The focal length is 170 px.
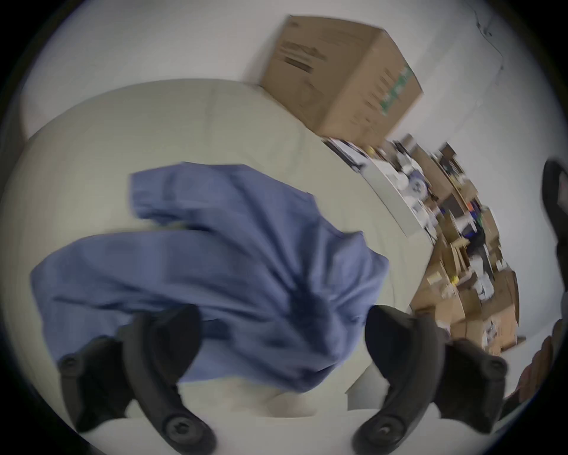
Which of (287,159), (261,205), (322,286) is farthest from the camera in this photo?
(287,159)

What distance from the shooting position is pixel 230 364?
0.132 meters

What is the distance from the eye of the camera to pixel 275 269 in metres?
0.213

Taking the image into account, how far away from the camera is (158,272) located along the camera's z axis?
153 mm

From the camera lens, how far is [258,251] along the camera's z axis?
0.215 m

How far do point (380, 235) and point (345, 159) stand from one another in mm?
297

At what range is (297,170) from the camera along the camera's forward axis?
1.221 feet

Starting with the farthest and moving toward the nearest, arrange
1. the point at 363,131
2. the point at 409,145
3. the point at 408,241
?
1. the point at 409,145
2. the point at 363,131
3. the point at 408,241

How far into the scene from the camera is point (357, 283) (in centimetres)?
24.1

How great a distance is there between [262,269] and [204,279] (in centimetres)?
7.1

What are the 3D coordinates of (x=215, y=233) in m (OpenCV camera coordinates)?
(-0.090, 0.007, 0.206)

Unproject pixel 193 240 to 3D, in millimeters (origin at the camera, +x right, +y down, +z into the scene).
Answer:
(-113, 16, 190)

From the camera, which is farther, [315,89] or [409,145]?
[409,145]

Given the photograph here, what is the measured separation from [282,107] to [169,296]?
0.767 metres

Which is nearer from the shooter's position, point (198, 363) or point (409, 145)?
point (198, 363)

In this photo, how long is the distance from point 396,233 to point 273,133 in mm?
464

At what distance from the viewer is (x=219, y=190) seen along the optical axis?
0.241 metres

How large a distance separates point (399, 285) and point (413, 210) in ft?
1.308

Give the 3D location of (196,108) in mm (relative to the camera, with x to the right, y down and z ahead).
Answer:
(-257, -352, 368)

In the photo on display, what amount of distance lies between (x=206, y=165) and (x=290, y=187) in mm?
158

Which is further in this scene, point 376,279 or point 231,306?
point 376,279

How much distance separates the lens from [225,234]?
0.677 ft

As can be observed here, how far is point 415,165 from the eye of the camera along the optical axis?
0.709 m
